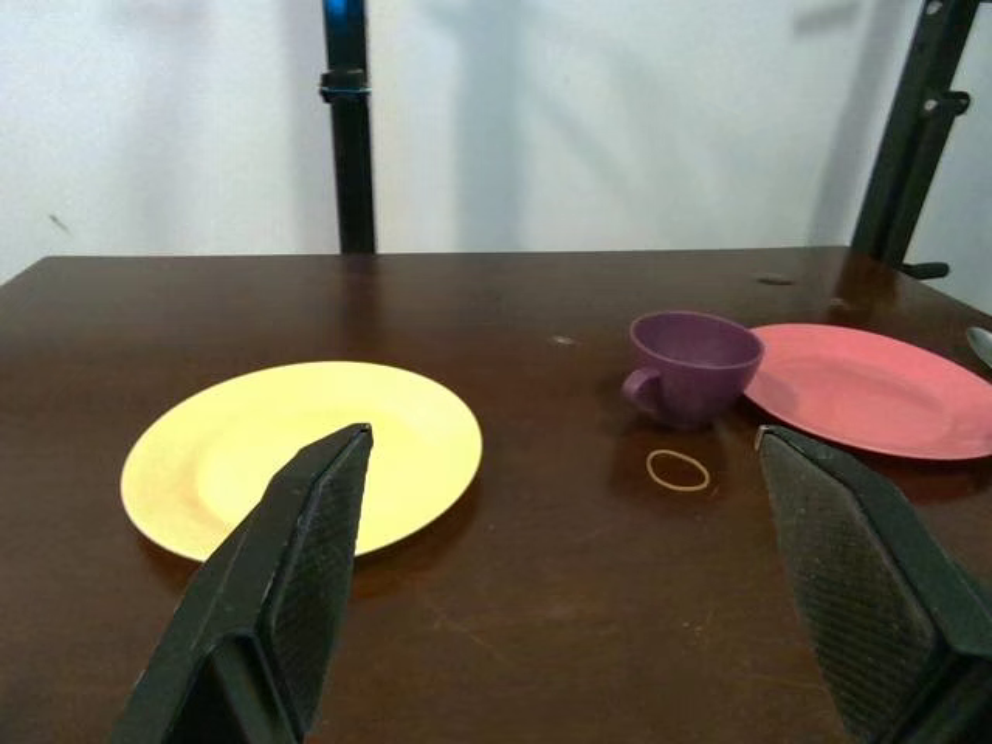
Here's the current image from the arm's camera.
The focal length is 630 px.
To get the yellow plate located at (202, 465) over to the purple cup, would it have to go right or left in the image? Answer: Right.
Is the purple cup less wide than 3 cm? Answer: No.
